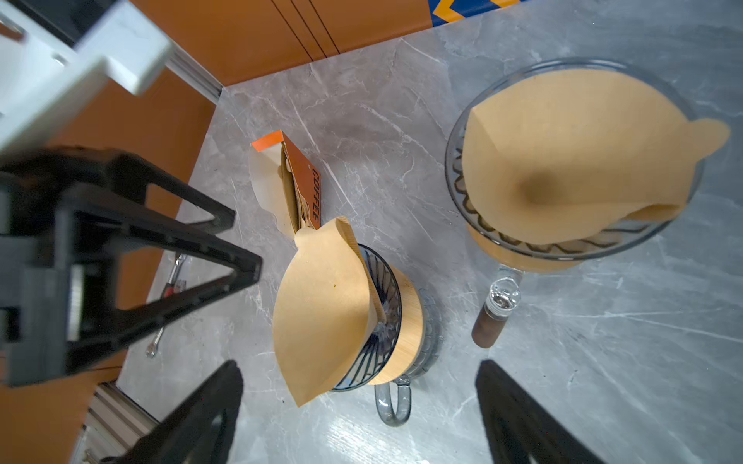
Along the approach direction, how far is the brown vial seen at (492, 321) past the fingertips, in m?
0.094 m

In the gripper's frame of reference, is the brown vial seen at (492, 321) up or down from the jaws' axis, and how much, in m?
down 0.075 m

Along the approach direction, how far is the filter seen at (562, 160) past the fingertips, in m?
0.109 m

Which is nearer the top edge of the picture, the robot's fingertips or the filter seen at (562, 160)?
the filter seen at (562, 160)

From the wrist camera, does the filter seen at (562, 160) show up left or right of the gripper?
right

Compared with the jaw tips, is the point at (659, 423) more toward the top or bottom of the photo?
bottom

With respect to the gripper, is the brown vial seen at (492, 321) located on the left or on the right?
right

